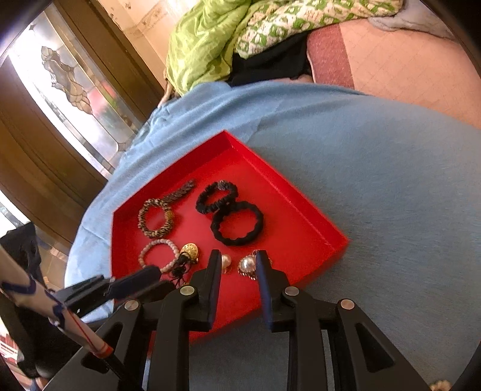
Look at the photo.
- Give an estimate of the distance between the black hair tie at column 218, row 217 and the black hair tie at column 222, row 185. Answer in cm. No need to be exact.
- That's roughly 5 cm.
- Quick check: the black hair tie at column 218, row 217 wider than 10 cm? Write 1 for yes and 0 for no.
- 0
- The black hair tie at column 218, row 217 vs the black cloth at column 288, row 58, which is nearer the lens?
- I'd say the black hair tie.
